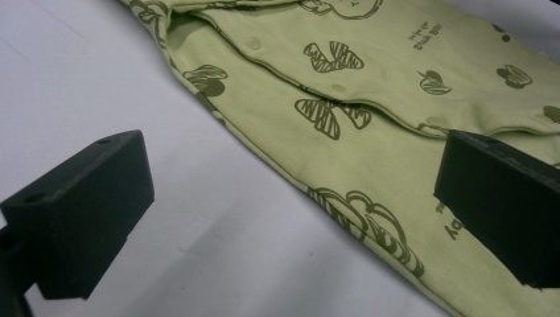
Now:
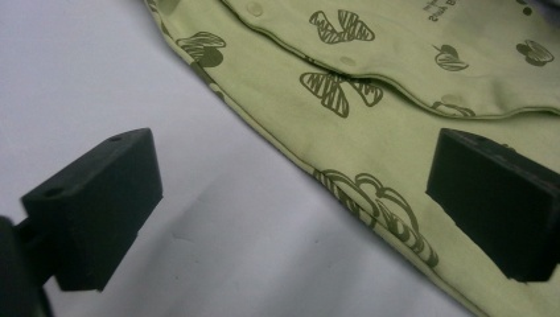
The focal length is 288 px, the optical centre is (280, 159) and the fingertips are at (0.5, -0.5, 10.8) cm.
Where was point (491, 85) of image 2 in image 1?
[472, 107]
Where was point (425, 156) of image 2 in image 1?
[412, 174]
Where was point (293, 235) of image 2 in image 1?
[289, 248]
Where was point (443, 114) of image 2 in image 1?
[427, 135]
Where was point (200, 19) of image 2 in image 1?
[204, 53]
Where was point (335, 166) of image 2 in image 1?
[328, 184]
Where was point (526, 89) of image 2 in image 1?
[504, 110]
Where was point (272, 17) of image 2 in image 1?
[269, 50]
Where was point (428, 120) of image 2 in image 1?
[414, 141]
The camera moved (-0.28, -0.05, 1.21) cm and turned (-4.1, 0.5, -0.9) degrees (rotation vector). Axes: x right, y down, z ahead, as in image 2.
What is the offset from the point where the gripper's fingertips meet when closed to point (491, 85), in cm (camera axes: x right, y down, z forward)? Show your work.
Match in image 1: (472, 107)
Lens distortion: small
Corrected for the turn = (472, 107) rotated by (4.1, -0.5, 0.9) degrees = (472, 89)
Disparity in x = 472 − 491 = -19 px
Pixels from centre = 472 − 280 = 192 px
Depth = (focal length × move right − pixels from centre × move ahead) / disparity = (288 × (-0.28) − 192 × 1.21) / (-19) = (-80.64 − 232.32) / (-19) = -312.96 / (-19) = 16.5 cm
Right of the camera ≈ 12.3 cm
Down from the camera ≈ -4.3 cm
From the fingertips = (right, down, depth) − fingertips = (12.3, -4.3, 16.5) − (0.5, -0.5, 10.8) = (11.8, -3.8, 5.7) cm
Between the fingers? no
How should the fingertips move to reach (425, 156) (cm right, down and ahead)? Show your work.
Match in image 1: (412, 174)
Lens distortion: small, but the point shifts too little to triangulate reliably
Depth ≈ 13.7 cm
Right of the camera = (x − centre x) × depth / focal length = (425 − 280) × 13.7 / 288 = 6.9 cm
Down from the camera = (y − centre y) × depth / focal length = (156 − 159) × 13.7 / 288 = -0.1 cm
From the fingertips = (right, down, depth) − fingertips = (6.9, -0.1, 13.7) − (0.5, -0.5, 10.8) = (6.4, 0.4, 2.9) cm
Between the fingers? no
